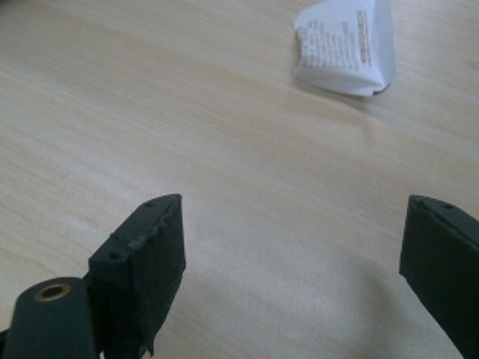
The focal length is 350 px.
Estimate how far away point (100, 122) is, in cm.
15.4
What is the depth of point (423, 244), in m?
0.086
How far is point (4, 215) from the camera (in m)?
0.129
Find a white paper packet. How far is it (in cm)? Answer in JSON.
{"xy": [342, 28], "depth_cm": 16.9}
